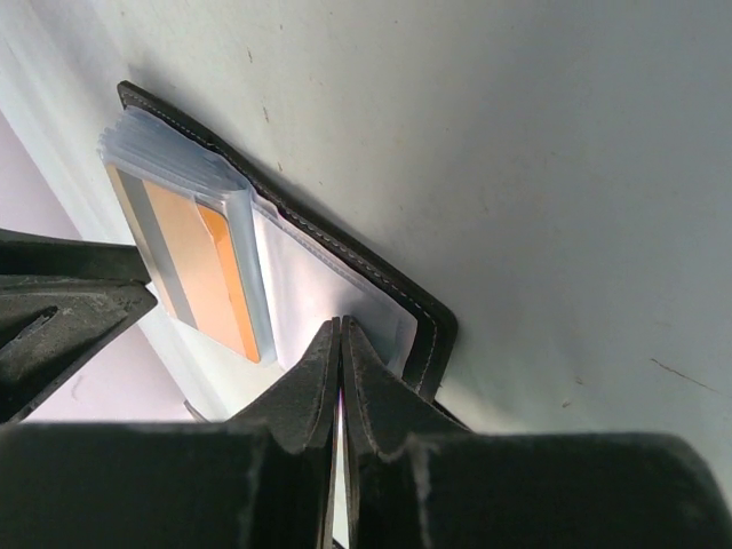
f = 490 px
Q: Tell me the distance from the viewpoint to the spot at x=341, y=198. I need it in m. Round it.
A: 0.12 metres.
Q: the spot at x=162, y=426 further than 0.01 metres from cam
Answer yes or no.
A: Yes
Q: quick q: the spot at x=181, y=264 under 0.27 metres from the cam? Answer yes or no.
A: Yes
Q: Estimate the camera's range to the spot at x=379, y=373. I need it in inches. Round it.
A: It's roughly 4 inches from the lens.
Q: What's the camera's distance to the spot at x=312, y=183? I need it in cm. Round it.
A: 13 centimetres, roughly.
